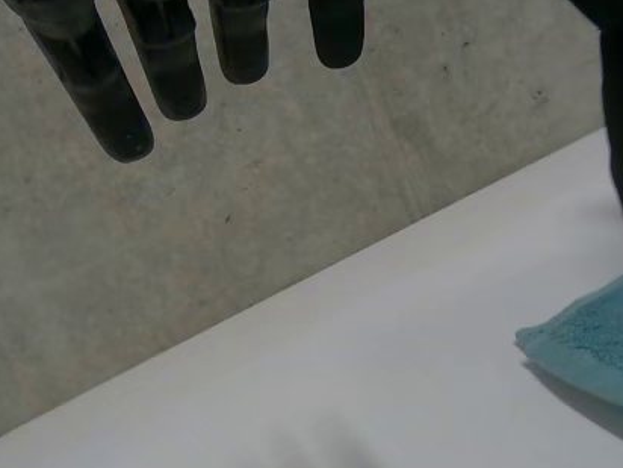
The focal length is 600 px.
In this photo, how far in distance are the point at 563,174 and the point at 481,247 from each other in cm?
17.2

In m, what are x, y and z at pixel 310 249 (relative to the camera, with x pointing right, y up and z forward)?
(0.000, -0.018, 0.694)

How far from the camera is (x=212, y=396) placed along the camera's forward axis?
1.651 ft

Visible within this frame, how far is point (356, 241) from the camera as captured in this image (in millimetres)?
707

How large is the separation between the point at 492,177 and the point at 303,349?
36.7cm

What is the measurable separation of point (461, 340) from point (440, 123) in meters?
0.367

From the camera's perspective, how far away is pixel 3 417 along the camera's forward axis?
0.629 metres

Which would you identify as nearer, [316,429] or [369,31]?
[316,429]

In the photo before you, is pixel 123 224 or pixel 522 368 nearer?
pixel 522 368

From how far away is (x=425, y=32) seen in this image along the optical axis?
0.703 metres

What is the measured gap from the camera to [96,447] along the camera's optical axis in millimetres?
502

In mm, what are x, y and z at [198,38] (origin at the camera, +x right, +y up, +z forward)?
(-114, 198, 638)

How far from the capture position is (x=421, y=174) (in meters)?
0.719

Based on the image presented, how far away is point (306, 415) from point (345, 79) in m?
0.409

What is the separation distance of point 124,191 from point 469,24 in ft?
1.439

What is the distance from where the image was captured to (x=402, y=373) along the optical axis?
1.347ft

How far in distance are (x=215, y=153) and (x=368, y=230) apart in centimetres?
19.6

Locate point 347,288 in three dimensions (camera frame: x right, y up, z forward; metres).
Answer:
(0.037, -0.057, 0.611)

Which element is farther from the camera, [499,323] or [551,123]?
[551,123]

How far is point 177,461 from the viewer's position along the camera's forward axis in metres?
0.422

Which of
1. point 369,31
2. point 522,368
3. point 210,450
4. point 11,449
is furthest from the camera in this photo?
point 369,31

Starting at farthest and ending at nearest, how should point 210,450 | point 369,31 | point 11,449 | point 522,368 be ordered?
point 369,31 > point 11,449 > point 210,450 > point 522,368

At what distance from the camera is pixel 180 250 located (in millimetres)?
658
